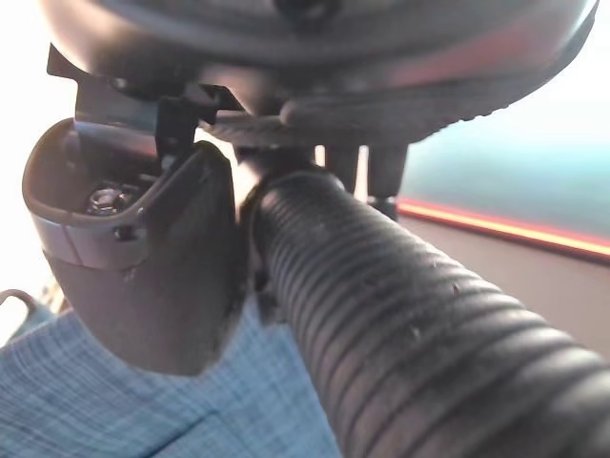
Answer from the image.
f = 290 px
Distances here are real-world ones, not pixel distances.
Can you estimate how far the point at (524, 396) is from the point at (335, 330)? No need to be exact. 28 millimetres.
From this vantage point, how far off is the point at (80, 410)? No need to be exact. 104 millimetres.
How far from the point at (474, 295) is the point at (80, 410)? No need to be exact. 134 millimetres.
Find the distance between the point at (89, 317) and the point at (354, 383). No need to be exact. 62 millimetres.
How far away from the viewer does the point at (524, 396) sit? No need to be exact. 38 millimetres.
